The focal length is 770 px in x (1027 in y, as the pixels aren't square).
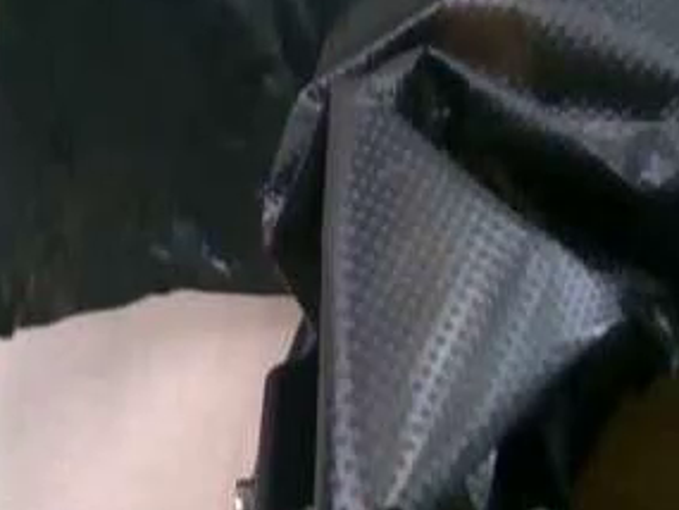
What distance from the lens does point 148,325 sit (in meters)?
0.350

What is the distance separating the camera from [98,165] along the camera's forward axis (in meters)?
0.267

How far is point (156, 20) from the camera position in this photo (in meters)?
0.256

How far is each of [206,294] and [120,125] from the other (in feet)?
0.329

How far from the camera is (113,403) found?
35.9cm

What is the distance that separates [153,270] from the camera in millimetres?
300

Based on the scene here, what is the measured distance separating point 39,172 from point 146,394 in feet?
0.429

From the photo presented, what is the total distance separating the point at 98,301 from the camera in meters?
0.285

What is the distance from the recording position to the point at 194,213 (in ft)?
0.999

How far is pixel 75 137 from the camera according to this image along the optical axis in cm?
25.5

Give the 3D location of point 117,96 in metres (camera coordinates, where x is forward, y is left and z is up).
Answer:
(0.260, 0.074, 0.039)

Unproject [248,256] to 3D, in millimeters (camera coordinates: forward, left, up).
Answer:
(330, 38, -1)

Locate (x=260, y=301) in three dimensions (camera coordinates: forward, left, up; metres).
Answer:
(0.360, 0.036, -0.017)

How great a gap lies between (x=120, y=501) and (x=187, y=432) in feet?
0.145

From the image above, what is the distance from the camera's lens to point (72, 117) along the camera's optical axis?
25.1 centimetres

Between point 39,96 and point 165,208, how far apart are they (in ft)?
0.215
